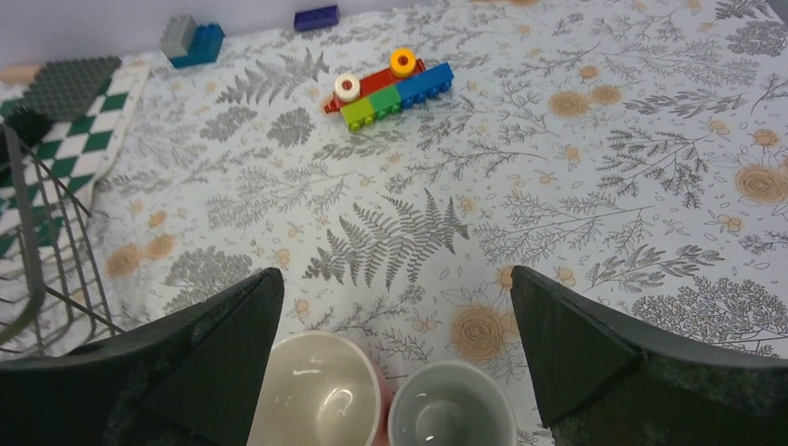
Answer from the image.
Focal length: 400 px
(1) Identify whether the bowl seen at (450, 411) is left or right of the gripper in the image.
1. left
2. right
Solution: 2.
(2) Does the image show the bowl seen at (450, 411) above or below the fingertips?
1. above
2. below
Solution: 2.
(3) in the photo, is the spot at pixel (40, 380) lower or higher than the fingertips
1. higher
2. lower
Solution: 2.
